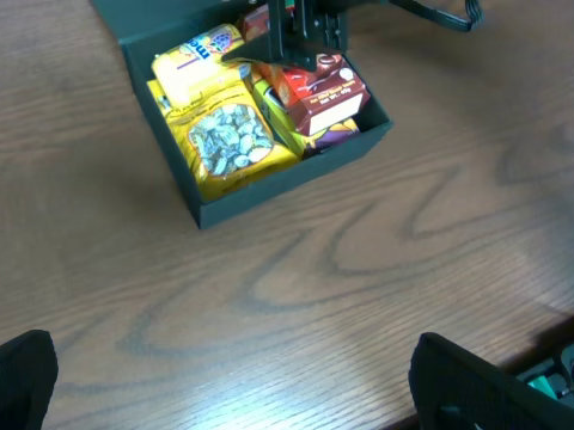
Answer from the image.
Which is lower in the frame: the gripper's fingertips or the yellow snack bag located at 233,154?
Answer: the gripper's fingertips
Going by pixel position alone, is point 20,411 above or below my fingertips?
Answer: below
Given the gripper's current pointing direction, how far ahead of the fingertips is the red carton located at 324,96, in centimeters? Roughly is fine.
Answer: roughly 29 centimeters
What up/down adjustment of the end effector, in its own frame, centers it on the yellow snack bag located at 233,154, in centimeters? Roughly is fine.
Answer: down by 4 centimeters
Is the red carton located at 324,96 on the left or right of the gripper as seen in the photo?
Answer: right
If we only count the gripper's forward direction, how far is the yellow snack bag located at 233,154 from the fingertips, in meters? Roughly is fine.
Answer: roughly 0.31 meters
